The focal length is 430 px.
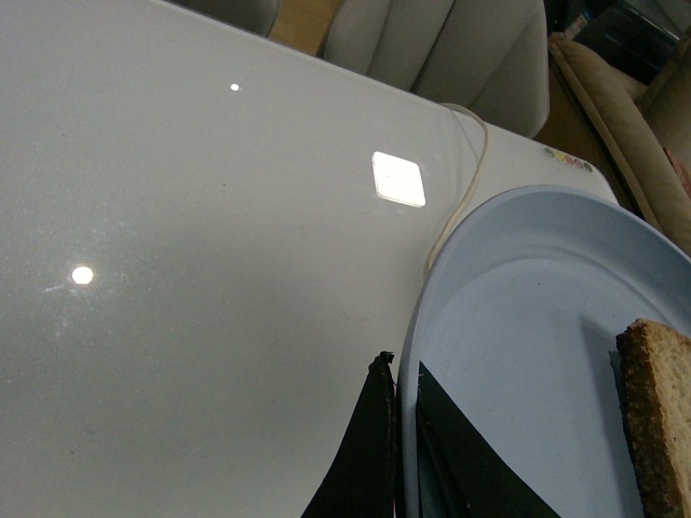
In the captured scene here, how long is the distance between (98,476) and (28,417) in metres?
0.057

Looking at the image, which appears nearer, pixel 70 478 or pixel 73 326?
pixel 70 478

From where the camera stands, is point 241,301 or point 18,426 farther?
point 241,301

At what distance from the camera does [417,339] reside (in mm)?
93

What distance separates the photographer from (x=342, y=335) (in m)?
0.399

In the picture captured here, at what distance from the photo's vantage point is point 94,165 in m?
0.373

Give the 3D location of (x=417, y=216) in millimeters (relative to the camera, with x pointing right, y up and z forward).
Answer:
(88, 60, 534)

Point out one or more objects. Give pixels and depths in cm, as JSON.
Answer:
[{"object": "bread", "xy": [659, 410], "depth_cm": 13.5}, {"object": "plate", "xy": [518, 325], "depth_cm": 14.2}]

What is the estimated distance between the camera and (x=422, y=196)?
558 millimetres

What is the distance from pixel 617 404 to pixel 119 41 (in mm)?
543

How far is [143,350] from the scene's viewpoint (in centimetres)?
31.4

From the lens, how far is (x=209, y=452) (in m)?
0.301

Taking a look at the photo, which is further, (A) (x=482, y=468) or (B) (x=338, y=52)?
(B) (x=338, y=52)

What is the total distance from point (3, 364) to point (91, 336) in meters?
0.050

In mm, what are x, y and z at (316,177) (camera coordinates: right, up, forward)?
(-33, 99, 489)

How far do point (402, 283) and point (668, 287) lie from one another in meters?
0.302

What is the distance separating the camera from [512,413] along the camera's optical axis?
124 millimetres

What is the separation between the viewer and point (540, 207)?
5.72 inches
